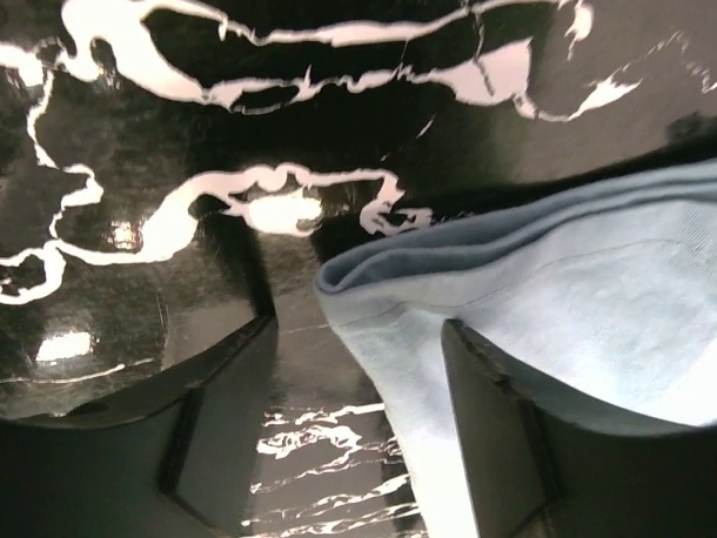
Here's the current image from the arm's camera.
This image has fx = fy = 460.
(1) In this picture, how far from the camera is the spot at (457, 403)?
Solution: 135 mm.
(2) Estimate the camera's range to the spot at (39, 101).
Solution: 92 mm.
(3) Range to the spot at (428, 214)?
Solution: 127 mm.
